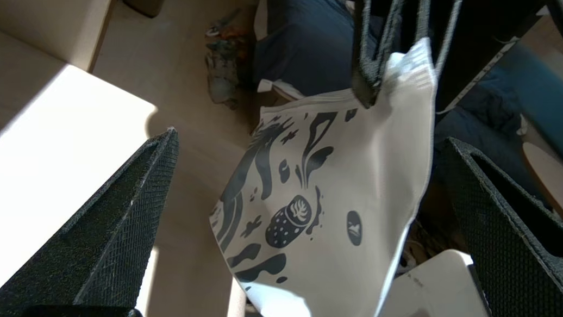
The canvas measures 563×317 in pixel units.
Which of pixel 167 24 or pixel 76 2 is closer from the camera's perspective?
pixel 76 2

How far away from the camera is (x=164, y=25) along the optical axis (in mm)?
1771

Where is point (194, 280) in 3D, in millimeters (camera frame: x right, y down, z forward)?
(-61, 86, 246)

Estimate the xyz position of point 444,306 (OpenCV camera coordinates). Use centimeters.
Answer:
(14.1, 12.7, 29.8)

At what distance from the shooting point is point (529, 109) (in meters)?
2.106

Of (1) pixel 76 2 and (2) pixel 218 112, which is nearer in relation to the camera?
(1) pixel 76 2

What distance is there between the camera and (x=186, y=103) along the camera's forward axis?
1500 mm

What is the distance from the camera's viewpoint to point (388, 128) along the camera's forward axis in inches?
4.16

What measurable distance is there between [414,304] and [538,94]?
2342 mm

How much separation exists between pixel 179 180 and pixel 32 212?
10.7 cm

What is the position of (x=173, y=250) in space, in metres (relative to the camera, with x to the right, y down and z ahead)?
(-0.077, 0.066, 0.251)

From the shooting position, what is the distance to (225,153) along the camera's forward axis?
346mm

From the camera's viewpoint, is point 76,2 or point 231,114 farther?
point 231,114

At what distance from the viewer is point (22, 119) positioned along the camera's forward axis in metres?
0.247

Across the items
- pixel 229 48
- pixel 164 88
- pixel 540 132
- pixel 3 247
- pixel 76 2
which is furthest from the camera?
pixel 540 132

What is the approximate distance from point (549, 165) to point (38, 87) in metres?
1.521

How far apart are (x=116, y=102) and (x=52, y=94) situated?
49 millimetres

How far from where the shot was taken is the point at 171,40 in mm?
1722

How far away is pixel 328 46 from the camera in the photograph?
1.155 meters

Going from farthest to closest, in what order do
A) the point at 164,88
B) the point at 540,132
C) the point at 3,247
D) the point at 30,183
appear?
the point at 540,132 → the point at 164,88 → the point at 30,183 → the point at 3,247

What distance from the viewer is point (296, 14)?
1189 millimetres

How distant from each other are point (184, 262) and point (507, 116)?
81.56 inches

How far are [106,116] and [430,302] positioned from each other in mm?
325
